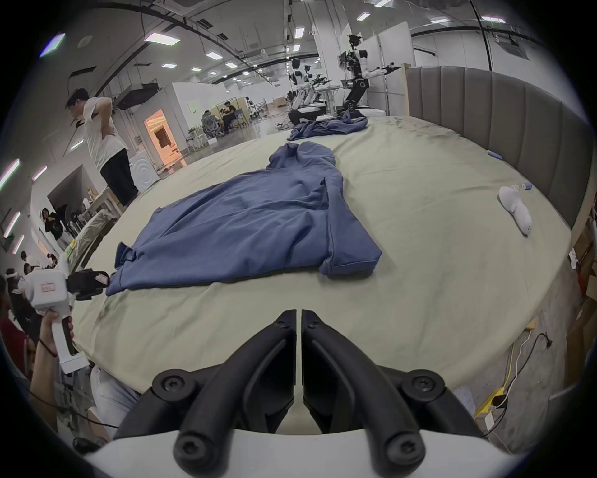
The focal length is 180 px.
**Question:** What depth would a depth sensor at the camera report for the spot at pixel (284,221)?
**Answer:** about 240 millimeters

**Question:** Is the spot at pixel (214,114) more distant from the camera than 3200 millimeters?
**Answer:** yes

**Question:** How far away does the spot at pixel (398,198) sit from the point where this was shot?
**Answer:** about 263 millimeters

